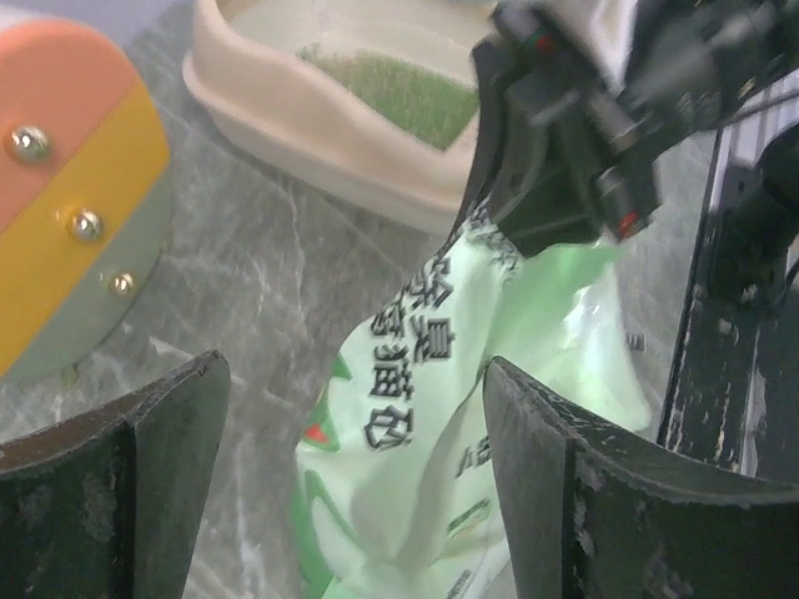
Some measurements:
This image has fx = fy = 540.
### does the tool need to go right to center on the green printed litter bag near (396, 512)
Answer yes or no.
Yes

